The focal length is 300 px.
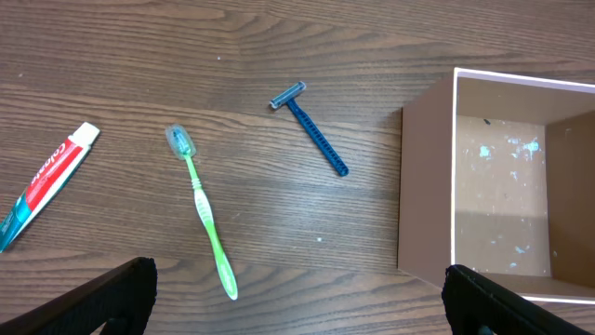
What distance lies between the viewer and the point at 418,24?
37.3 cm

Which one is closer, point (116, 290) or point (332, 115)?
point (116, 290)

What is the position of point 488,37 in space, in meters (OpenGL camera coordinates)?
(0.241, 0.166, -0.379)

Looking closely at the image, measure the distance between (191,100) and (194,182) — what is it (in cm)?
9.2

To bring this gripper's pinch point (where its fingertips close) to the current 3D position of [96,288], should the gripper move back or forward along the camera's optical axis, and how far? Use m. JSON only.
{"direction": "back", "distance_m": 0.025}

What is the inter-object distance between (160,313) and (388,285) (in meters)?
0.237

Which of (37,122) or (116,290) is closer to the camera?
(116,290)

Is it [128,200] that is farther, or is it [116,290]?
[128,200]

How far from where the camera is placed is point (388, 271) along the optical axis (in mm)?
327

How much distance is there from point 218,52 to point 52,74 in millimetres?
178

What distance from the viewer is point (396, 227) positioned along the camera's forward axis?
13.17 inches

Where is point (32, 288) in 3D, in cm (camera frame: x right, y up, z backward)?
(-25.9, -11.6, -29.1)

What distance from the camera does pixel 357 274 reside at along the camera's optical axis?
1.059ft

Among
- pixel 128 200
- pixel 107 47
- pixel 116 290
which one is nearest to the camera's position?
pixel 116 290

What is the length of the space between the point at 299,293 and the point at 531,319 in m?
0.277

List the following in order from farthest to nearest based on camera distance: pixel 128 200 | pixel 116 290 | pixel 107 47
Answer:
pixel 107 47
pixel 128 200
pixel 116 290

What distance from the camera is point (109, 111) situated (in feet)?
1.055

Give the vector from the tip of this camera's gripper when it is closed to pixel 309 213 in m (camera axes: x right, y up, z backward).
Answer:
(0.012, -0.015, -0.232)

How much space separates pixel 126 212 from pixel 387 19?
37.1 cm

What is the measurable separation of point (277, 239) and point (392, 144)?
168 millimetres

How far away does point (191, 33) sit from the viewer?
34.3 centimetres

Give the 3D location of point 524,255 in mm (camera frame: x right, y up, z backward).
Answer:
(259, -100, -342)

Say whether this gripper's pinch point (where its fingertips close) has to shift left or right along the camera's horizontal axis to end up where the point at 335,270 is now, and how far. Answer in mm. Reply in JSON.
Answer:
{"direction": "right", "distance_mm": 40}

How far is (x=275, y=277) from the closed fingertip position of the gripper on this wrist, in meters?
0.235

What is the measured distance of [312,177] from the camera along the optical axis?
333 millimetres

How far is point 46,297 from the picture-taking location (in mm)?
291

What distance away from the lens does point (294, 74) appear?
0.348m
